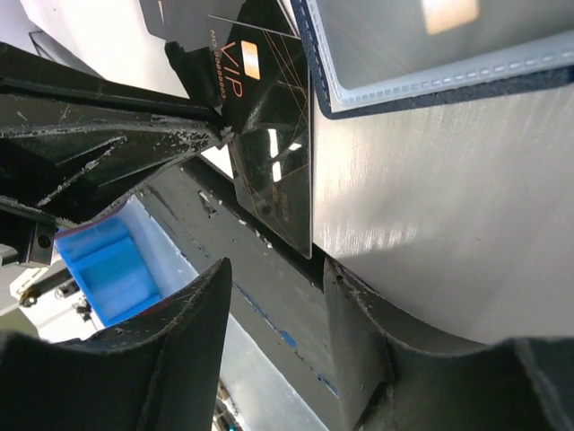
**What is the distance between the camera and the point at (289,387)?
A: 9.0 cm
B: 5.5 cm
C: 24.1 cm
D: 14.7 cm**
C

**How far from the camera would you say the point at (267,342) is?
A: 23.4 cm
B: 5.2 cm
C: 11.0 cm**
A

**What's the length of the vector from the point at (207,246) to the point at (267,342)?
A: 4.1 cm
B: 8.0 cm**
B

**Find the distance between the point at (473,318) and the camera.
A: 14.9 cm
B: 9.0 cm
C: 3.3 cm
D: 5.5 cm**
B

**Quick one: the point at (501,166) or the point at (207,246), which is farther out from the camera?
A: the point at (207,246)
B: the point at (501,166)**
A

**What's the 3D distance the point at (501,166) to the point at (473,318)?
A: 18.0 cm
B: 36.6 cm
C: 8.8 cm
D: 4.3 cm**
D

**Compared with the point at (203,44), is the point at (524,181) farther from the camera?
A: Yes
B: No**
B

